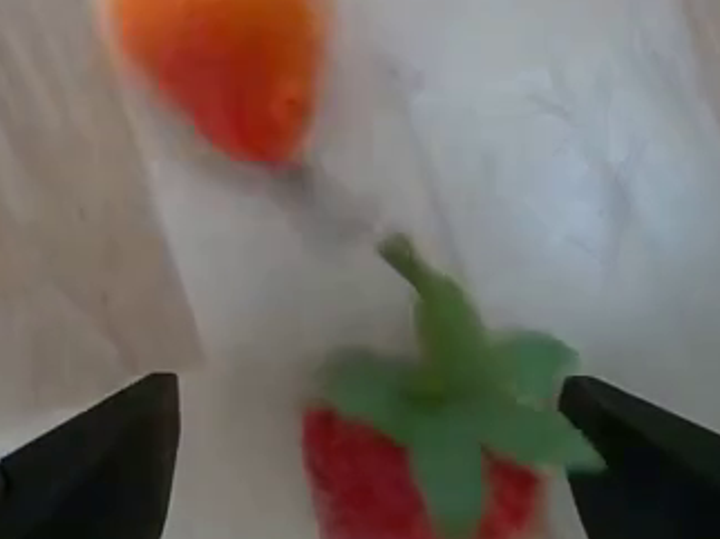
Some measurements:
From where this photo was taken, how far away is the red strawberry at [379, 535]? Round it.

roughly 9 cm

